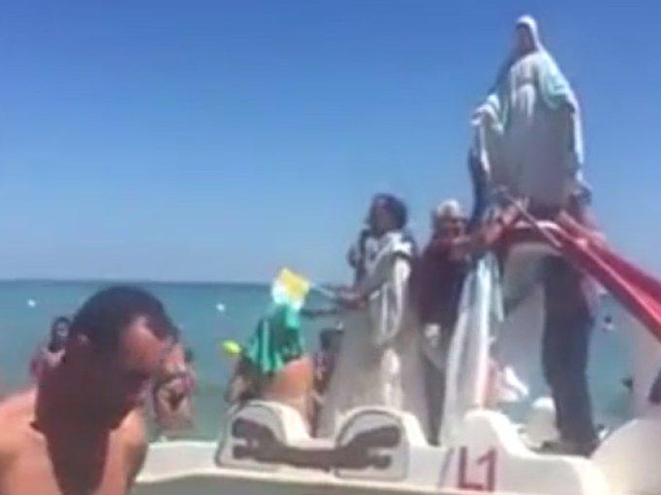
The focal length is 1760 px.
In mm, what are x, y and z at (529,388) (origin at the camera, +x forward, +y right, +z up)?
(7784, 883, -624)

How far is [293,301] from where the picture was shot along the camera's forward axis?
8.62 m

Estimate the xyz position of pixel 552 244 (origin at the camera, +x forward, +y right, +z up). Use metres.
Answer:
(7.30, 0.92, 0.01)

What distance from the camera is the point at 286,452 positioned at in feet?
25.2

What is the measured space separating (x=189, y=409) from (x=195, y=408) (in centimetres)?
445

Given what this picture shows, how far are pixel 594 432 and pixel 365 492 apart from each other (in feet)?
3.46

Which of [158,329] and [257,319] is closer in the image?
[158,329]

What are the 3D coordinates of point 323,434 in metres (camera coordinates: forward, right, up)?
(7.93, -0.03, -0.85)

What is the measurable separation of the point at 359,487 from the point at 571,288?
1.24 m

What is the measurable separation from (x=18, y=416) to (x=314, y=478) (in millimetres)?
4507

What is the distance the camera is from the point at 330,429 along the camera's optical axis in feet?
26.0

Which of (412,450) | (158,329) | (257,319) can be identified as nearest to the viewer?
(158,329)

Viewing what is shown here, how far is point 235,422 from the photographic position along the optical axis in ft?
26.1

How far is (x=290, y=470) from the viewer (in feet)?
25.1

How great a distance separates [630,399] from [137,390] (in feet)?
16.4

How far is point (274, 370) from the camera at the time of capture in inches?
327

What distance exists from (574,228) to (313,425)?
5.33ft

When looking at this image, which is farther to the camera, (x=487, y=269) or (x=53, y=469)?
(x=487, y=269)

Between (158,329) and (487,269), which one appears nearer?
(158,329)

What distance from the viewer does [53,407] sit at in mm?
3079

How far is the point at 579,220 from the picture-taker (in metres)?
7.38

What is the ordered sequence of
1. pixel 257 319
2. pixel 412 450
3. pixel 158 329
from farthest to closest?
pixel 257 319
pixel 412 450
pixel 158 329

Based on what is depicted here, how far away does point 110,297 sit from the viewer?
3026 millimetres
